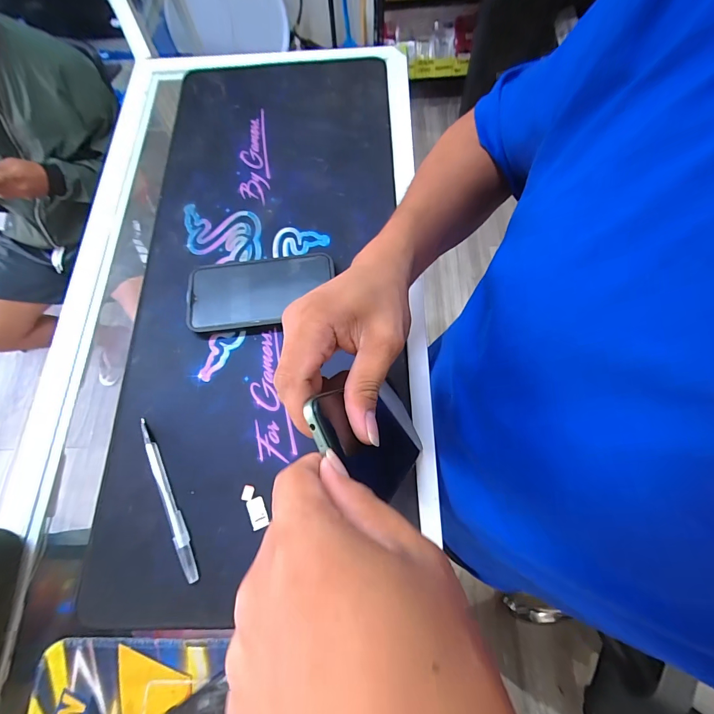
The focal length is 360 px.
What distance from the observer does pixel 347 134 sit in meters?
0.468

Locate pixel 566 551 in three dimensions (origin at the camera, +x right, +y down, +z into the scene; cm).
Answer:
(12.4, 11.4, 21.2)

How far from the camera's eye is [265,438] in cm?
34.6

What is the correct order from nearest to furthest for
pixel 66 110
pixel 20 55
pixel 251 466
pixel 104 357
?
pixel 251 466, pixel 20 55, pixel 66 110, pixel 104 357

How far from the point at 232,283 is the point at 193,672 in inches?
13.71

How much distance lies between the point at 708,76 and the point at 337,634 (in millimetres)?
264

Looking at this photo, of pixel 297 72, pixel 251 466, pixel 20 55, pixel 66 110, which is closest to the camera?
pixel 251 466

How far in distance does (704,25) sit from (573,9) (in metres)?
2.166

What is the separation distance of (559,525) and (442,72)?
87.22 inches

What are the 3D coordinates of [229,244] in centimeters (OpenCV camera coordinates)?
(-15.0, -13.2, 42.1)

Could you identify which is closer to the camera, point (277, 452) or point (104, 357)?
point (277, 452)

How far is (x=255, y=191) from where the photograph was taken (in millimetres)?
444

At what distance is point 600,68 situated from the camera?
213 millimetres

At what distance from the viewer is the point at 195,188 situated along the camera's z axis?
1.463 ft

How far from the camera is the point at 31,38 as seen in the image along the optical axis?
29.37 inches

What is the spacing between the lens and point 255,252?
1.361 ft

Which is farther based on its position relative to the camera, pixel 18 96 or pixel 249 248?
pixel 18 96

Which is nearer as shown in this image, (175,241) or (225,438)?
(225,438)

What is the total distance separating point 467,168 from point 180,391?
13.65 inches

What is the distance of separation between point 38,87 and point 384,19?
5.233 feet

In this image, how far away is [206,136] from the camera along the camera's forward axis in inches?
18.63

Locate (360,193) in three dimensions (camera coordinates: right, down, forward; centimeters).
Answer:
(0.4, -20.1, 44.3)

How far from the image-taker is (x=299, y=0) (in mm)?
1577
